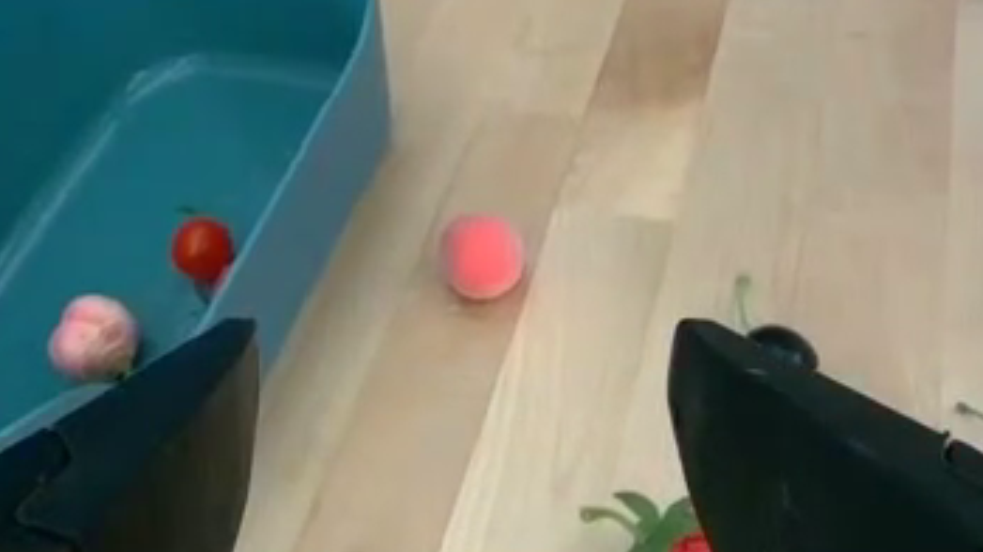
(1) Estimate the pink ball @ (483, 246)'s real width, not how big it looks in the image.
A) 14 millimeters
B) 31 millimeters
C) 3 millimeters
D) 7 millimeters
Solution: B
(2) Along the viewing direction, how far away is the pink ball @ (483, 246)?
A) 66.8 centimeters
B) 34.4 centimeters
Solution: B
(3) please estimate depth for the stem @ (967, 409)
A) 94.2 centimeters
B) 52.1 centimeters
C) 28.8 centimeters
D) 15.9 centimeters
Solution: C
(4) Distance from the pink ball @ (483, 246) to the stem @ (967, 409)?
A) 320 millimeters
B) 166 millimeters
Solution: B
